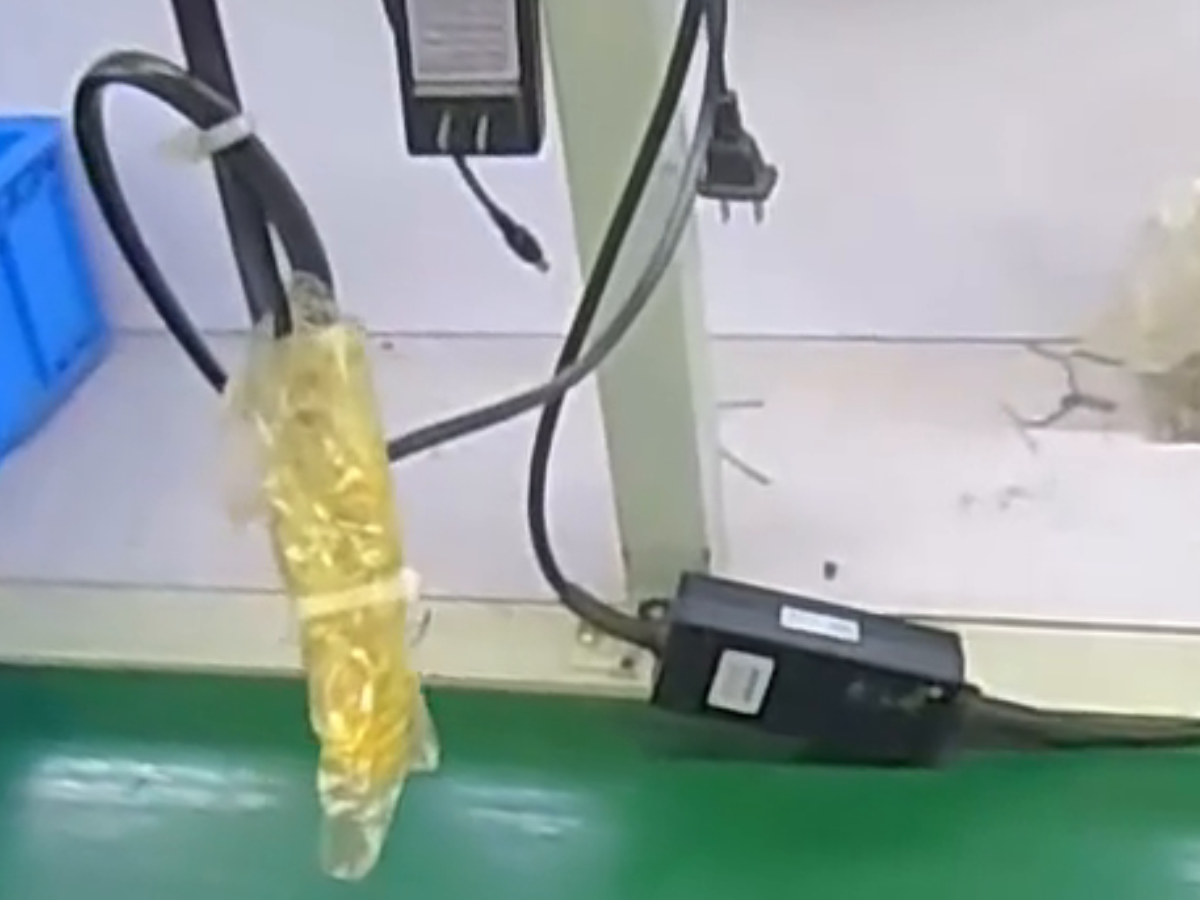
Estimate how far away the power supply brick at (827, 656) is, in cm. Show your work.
Edges: (664, 642), (962, 711)
Actual size ≈ 11.9 cm
Size in the image = √((962 - 664)² + (711 - 642)²) = 306 px
Focal length ≈ 1660 px
Distance = focal length · actual size / size in the image = 1660 · 11.9 / 306 = 64.6 cm
